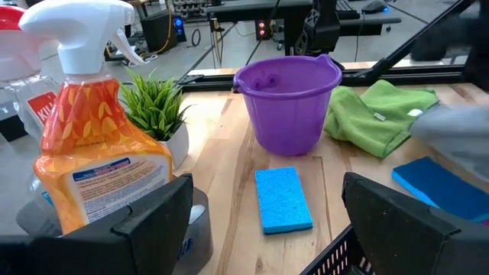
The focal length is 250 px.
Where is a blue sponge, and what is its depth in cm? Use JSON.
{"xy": [284, 210], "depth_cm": 31.8}
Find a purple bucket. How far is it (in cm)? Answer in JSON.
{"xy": [286, 84], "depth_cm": 47.1}
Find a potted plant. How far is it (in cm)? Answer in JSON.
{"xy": [153, 98], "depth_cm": 37.1}
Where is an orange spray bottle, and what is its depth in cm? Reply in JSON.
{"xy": [102, 164], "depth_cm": 21.0}
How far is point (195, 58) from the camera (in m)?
3.833
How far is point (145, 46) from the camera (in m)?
4.278
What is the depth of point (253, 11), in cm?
103.3
